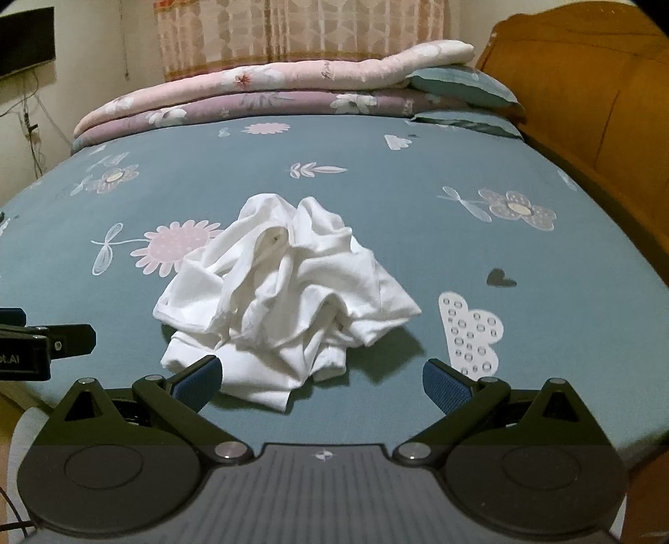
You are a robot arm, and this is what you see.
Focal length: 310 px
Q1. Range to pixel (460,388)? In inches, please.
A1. 3.9 inches

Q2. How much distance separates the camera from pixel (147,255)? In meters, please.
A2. 0.388 meters

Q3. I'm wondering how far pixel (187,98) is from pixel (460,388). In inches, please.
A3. 53.3 inches

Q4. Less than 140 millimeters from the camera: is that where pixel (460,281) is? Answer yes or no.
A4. no

